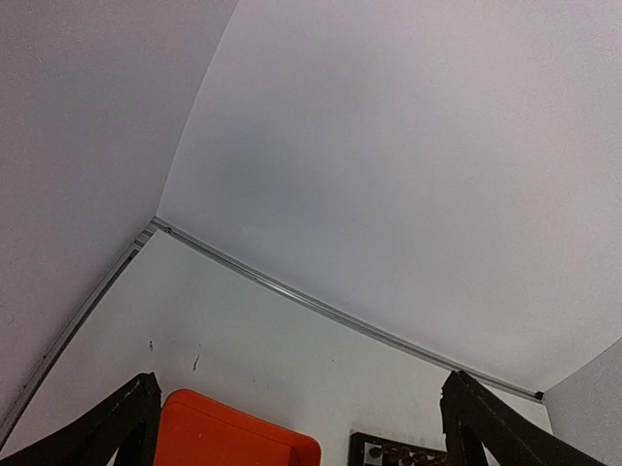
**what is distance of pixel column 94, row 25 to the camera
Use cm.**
15.4 centimeters.

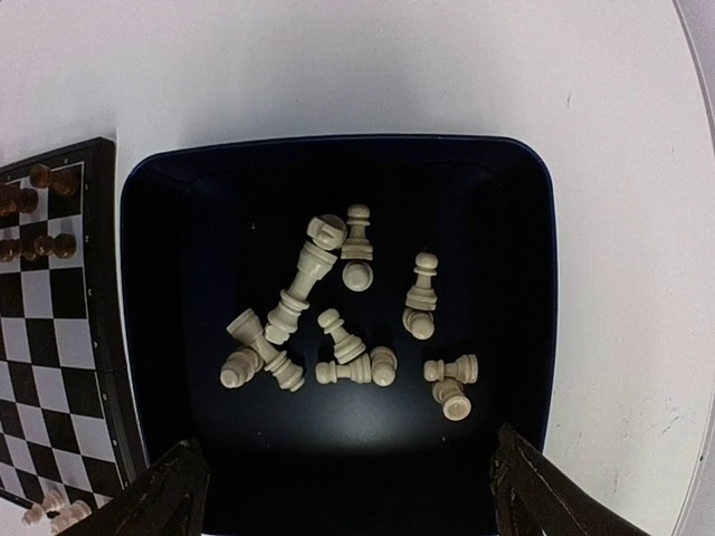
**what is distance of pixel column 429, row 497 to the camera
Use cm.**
18.3 centimeters.

